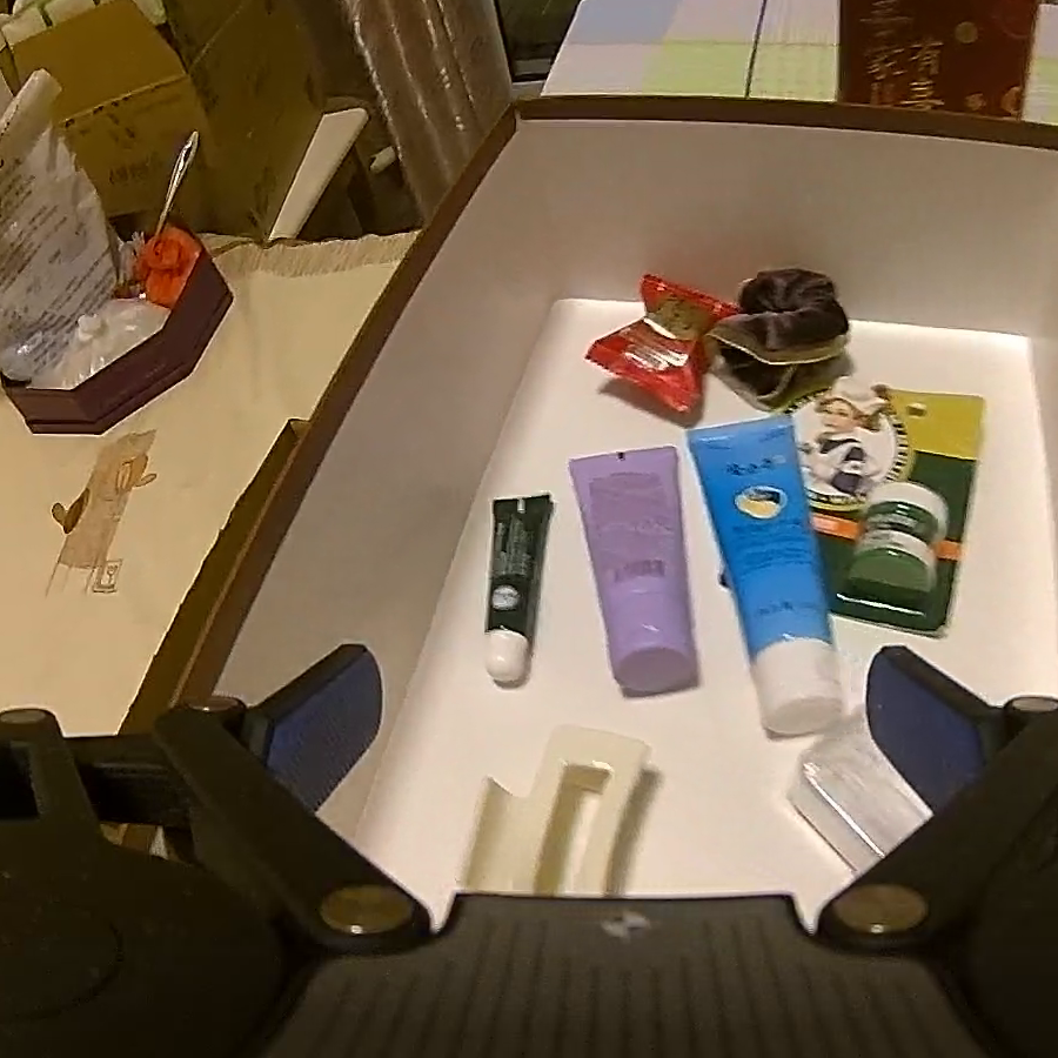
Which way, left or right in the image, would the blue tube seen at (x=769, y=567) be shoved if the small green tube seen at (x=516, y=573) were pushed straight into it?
Right
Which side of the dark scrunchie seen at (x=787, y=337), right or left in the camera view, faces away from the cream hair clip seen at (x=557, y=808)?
Right
